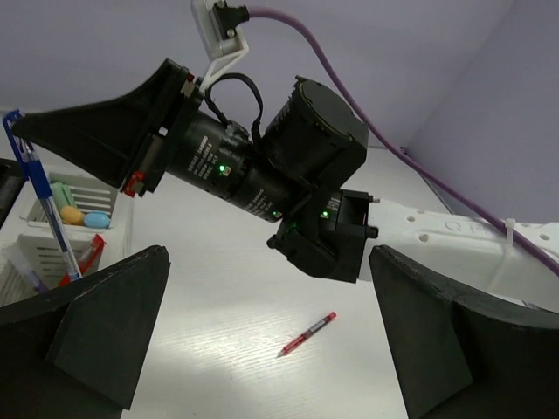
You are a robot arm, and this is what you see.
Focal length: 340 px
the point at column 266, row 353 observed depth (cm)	46.2
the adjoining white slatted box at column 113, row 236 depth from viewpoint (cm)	35.4
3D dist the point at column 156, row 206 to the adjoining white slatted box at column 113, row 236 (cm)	21.6
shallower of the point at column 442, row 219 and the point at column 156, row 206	point at column 442, row 219
